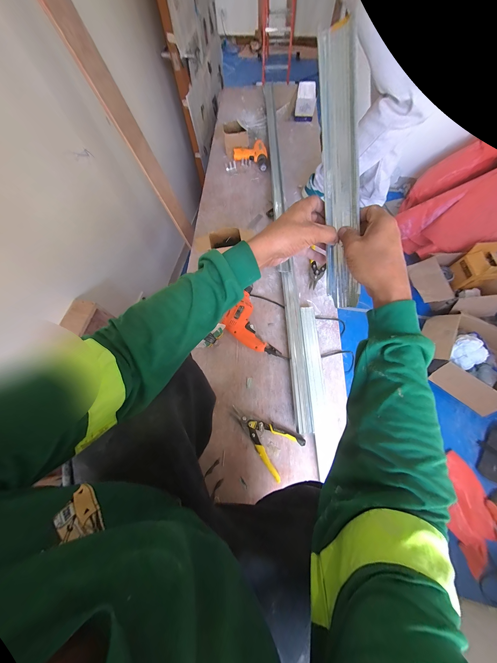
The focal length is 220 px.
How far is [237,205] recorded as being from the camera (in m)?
1.03

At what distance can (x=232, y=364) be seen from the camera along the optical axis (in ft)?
2.56

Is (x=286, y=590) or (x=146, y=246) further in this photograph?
(x=146, y=246)

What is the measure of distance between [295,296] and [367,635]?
2.530 feet

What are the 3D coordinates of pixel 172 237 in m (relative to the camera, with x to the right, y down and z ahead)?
(-0.528, -0.653, 1.538)

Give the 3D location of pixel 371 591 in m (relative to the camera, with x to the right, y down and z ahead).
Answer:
(0.095, 0.200, 0.170)

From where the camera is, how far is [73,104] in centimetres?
75.1

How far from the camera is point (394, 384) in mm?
263

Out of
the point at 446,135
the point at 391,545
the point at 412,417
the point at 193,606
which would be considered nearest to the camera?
the point at 193,606

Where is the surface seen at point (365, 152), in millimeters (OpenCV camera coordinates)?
(394, -602, 743)

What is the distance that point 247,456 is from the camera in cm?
65.2

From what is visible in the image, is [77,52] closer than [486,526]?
Yes

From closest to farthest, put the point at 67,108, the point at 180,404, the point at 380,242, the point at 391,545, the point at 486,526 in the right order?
the point at 391,545
the point at 380,242
the point at 180,404
the point at 67,108
the point at 486,526

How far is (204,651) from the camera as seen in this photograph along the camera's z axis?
0.15 m

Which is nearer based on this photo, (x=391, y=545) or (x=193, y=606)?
(x=193, y=606)

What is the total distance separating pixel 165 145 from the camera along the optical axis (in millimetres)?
1384

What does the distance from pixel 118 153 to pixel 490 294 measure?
222.6cm

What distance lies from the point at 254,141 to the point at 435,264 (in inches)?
52.59

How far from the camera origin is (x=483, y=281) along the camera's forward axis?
141.0cm

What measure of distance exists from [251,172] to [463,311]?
1542 mm

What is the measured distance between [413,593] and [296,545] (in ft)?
0.50

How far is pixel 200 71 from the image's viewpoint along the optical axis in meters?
1.16

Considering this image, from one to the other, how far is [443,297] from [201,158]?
176.9 cm
